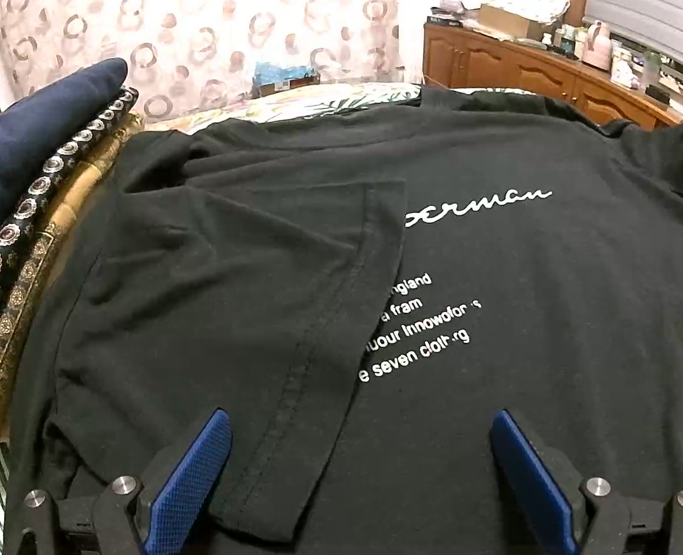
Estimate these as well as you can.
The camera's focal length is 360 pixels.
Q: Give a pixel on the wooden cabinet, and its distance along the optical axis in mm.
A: (531,70), 1166mm
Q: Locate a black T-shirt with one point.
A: (543,289)
